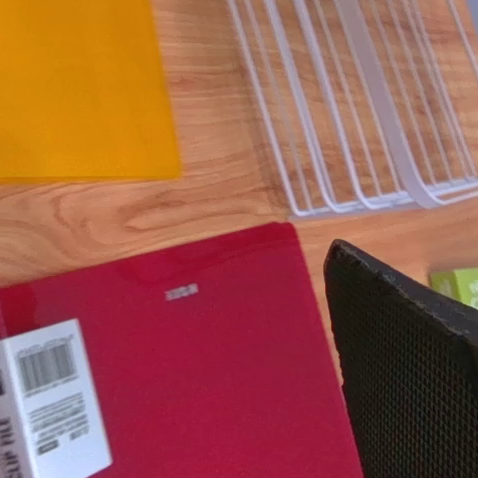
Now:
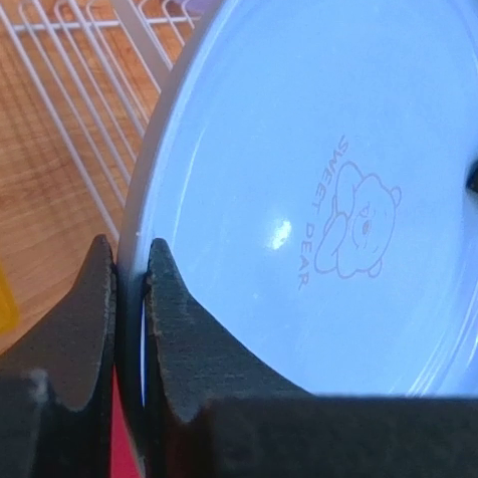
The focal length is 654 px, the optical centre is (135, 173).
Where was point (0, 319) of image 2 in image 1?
[169, 169]
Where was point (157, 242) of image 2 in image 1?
moved
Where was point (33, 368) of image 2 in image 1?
on the gripper
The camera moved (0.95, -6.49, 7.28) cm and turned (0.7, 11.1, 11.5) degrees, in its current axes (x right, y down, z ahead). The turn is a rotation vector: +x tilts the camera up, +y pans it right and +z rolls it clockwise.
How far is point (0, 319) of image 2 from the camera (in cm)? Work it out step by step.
In image 1: (169, 169)
Lens distortion: small
Corrected for the turn = (169, 169) rotated by (-0.7, -11.1, -11.5) degrees = (42, 183)
Parallax in y = 183 - 319 = -136 px
Pixels from centre = 183 - 173 = 10 px
Depth = (focal length · move down - pixels from centre · move ahead) / parallax = (654 · (-6.49) - 10 · 7.28) / (-136) = (-4244.46 - 72.8) / (-136) = -4317.26 / (-136) = 31.7 cm
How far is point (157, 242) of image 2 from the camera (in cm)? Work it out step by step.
In image 1: it moved, so can't triangulate
Depth by eye ≈ 13.6 cm
